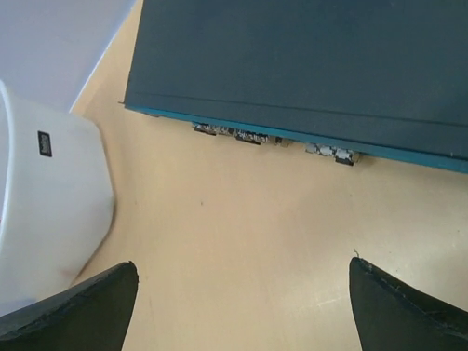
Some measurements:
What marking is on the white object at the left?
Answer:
It has a small dark rectangular mark near its upper part.
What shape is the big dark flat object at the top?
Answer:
The part in view looks like a flat slab with straight edges and a corner at the left.
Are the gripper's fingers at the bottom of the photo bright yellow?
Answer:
No, they're black.
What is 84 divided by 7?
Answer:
It's 12.
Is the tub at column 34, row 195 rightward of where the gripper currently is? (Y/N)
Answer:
N
